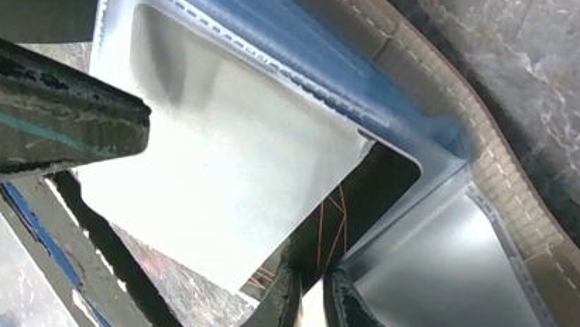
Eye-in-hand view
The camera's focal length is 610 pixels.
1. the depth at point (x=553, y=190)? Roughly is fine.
0.10 meters.
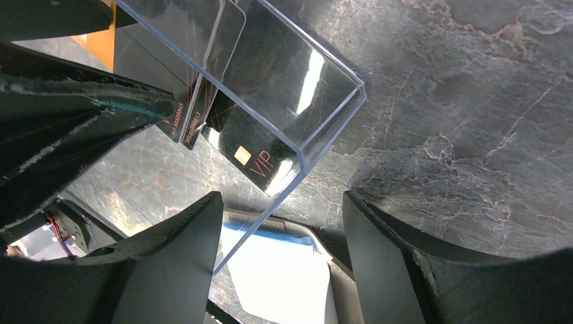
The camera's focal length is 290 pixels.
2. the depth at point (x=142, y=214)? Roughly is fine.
0.29 meters.
